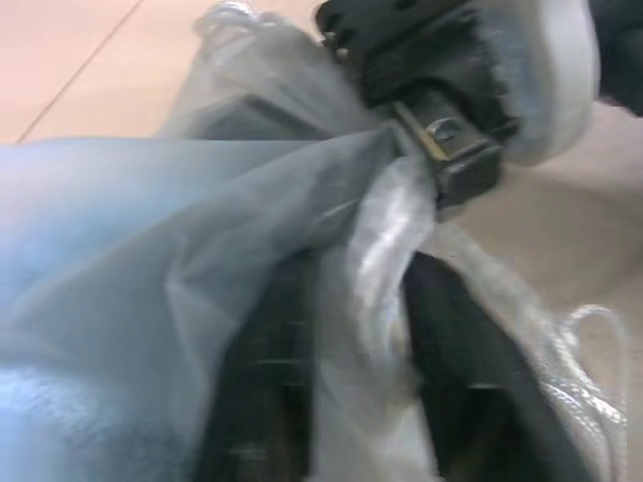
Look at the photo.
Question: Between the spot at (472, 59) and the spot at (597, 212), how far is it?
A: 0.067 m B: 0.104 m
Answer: B

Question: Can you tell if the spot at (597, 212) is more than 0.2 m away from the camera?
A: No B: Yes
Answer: A

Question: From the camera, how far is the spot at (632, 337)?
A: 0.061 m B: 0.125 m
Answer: B

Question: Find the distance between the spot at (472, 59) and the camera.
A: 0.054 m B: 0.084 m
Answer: B

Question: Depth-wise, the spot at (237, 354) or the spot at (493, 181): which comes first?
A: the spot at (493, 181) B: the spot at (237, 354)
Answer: B

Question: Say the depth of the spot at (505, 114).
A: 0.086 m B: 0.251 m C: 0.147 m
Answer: A

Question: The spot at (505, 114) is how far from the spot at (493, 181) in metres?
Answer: 0.015 m

